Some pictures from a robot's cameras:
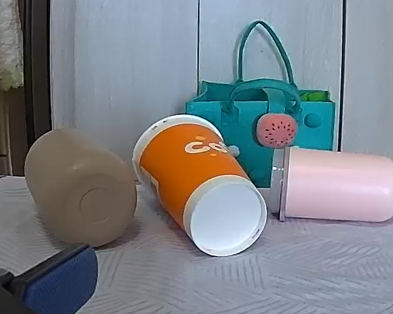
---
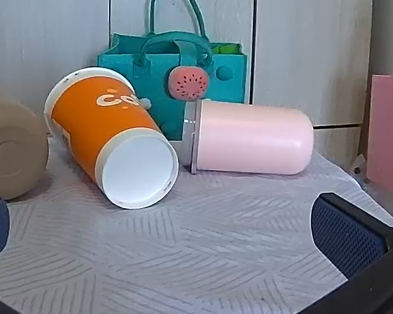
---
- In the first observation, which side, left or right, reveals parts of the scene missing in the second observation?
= left
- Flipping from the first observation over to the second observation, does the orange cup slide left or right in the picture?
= left
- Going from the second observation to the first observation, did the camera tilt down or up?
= up
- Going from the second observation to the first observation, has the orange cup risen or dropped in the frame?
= dropped
